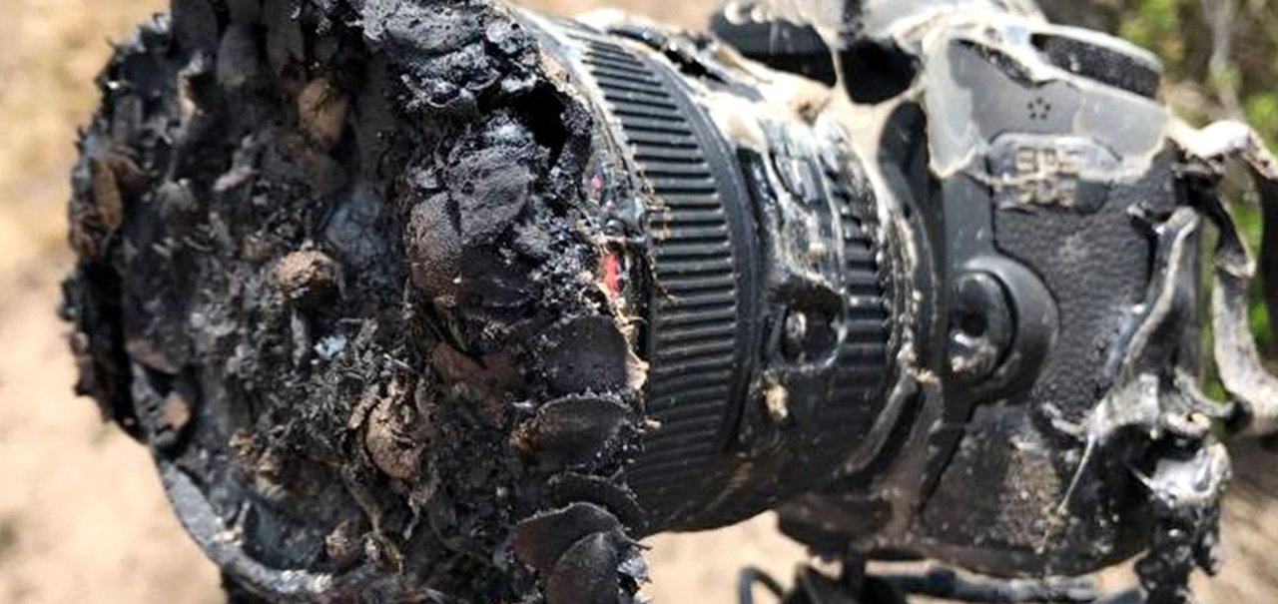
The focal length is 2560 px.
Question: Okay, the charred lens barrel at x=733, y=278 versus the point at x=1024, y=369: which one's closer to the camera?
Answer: charred lens barrel at x=733, y=278

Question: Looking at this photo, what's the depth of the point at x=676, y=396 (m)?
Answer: 0.421

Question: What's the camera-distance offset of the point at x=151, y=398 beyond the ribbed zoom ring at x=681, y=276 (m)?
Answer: 0.080

